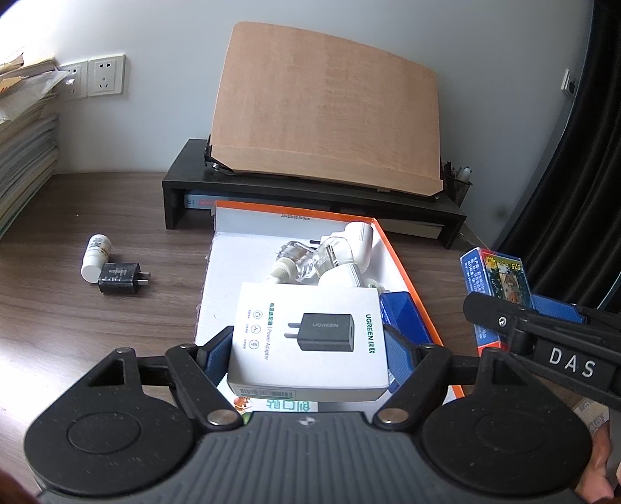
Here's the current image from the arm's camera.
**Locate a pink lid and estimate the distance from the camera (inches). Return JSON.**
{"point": null, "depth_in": null}

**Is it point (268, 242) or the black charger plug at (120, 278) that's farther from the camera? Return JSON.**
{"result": "point (268, 242)"}

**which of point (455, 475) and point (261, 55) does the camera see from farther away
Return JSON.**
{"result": "point (261, 55)"}

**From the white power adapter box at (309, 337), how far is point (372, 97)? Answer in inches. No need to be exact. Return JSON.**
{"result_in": 17}

